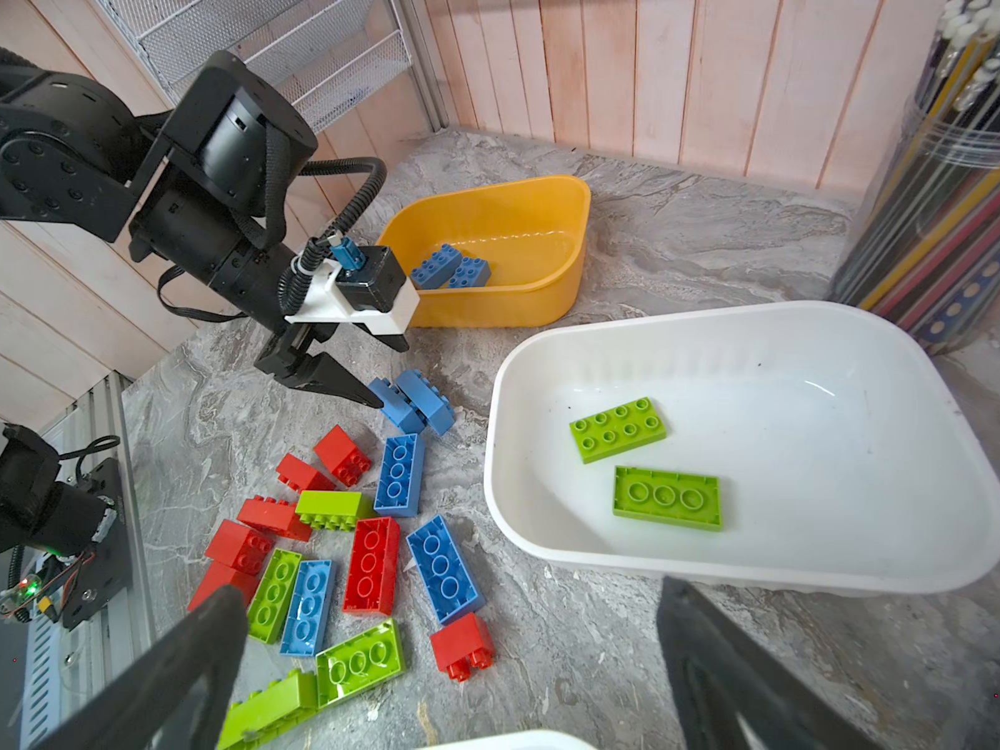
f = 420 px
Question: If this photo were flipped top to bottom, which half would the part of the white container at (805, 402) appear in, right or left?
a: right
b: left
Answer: a: right

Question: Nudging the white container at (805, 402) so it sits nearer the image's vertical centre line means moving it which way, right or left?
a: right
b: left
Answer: b: left

